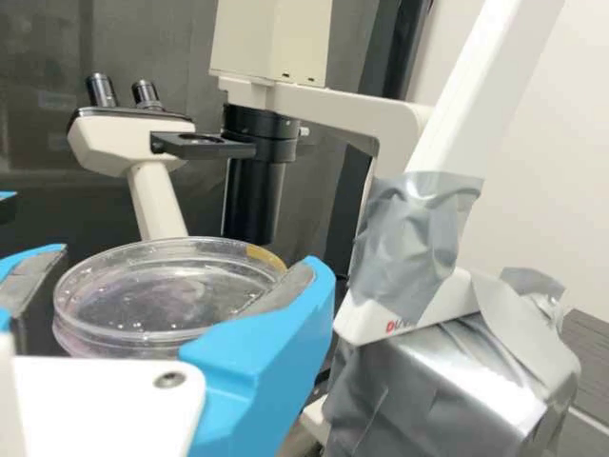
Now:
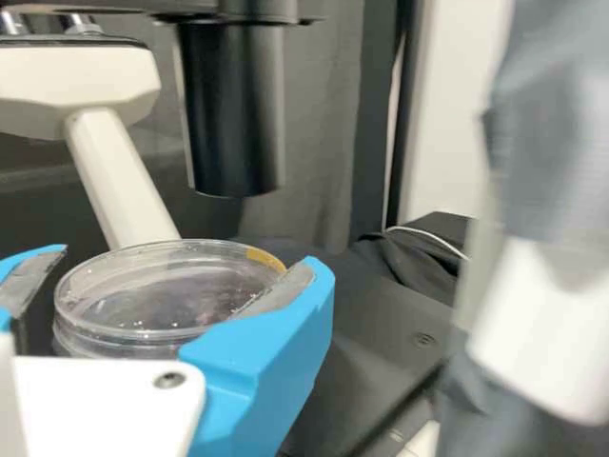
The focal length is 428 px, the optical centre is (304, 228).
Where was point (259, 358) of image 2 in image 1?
on the gripper
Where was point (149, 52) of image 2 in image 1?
[194, 126]
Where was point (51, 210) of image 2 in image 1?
[81, 217]
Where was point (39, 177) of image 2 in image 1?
[77, 189]
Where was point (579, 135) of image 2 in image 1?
[369, 259]
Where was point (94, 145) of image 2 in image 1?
[149, 187]
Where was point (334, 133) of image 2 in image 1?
[319, 182]
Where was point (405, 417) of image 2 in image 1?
[325, 383]
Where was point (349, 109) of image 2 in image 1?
[335, 164]
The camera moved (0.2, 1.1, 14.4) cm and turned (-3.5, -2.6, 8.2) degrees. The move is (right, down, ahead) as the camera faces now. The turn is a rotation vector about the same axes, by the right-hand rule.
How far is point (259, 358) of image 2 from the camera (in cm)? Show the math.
Same point in image 1: it moves with the camera, so can't triangulate
Depth ≈ 7.4 cm
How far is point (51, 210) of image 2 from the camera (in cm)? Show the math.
Same point in image 1: (81, 217)
Lens distortion: small
Corrected for the turn = (81, 217) rotated by (3.5, 2.6, -8.2) degrees = (104, 221)
Disparity in x = 104 - 51 = 53 px
Pixels from centre = 104 - 304 = -200 px
Depth = (focal length · move right - pixels from centre · move ahead) / disparity = (428 · 0.2 - (-200) · 14.4) / 53 = (85.6 - (-2880)) / 53 = 2965.6 / 53 = 56.0 cm
